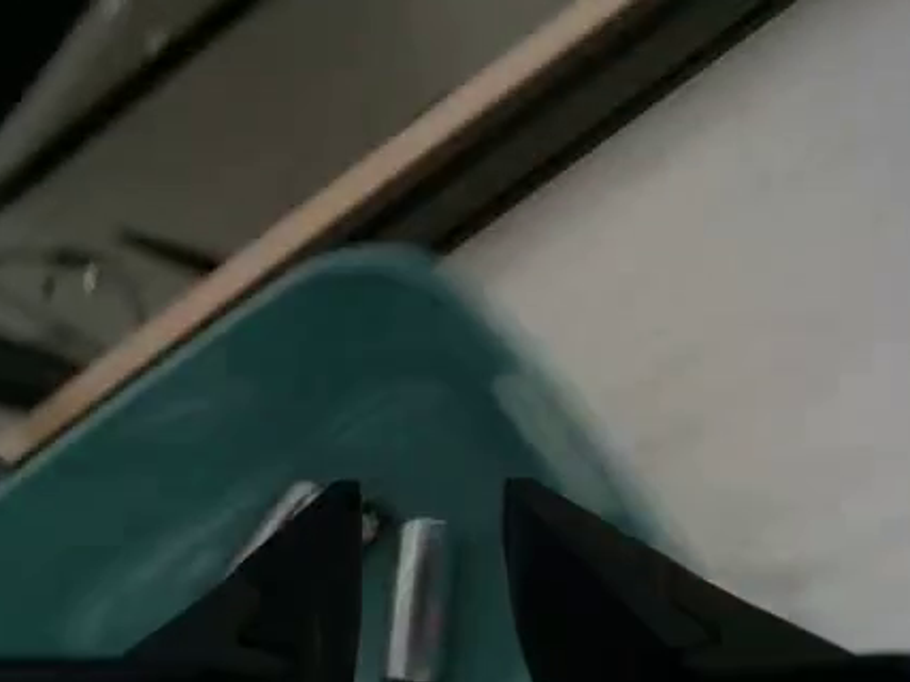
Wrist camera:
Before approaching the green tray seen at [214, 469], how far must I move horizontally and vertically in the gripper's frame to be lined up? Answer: left by 4.9 centimetres, down by 2.3 centimetres
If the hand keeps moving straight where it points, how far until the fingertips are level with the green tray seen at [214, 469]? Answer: 6.0 centimetres
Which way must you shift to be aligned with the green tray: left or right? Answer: left
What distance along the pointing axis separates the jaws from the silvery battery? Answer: 3.2 centimetres
